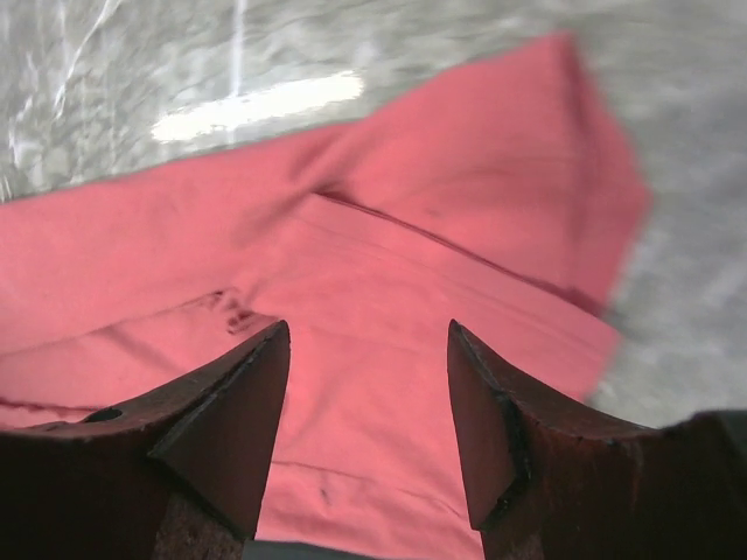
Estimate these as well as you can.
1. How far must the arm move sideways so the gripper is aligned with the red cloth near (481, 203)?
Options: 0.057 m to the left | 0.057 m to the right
0.057 m to the right
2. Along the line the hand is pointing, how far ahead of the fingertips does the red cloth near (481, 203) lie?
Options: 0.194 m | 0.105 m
0.105 m
